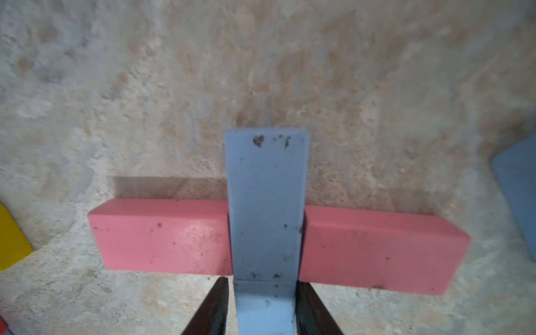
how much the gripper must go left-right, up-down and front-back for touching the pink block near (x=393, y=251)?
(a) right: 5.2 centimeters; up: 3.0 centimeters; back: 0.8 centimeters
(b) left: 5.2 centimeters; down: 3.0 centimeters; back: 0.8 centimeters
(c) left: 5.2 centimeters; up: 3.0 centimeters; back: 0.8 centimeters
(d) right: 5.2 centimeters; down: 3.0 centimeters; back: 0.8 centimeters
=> (a)
